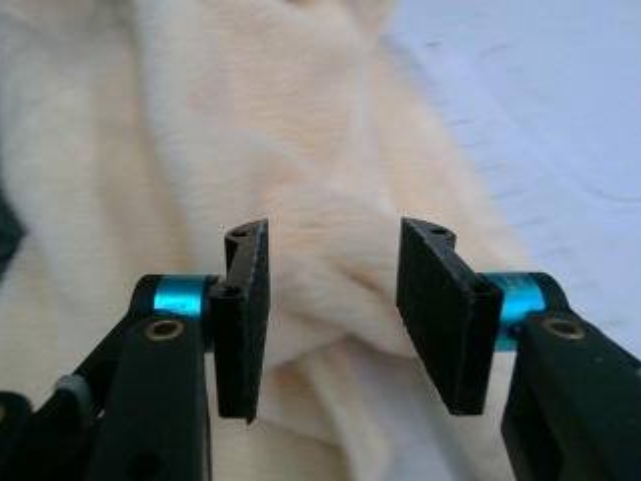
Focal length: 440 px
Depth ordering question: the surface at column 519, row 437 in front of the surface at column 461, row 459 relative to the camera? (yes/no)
Yes.
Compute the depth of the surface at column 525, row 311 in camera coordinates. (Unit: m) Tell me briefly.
0.076 m from the camera.
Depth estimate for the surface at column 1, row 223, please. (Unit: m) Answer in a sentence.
It's roughly 0.273 m from the lens.
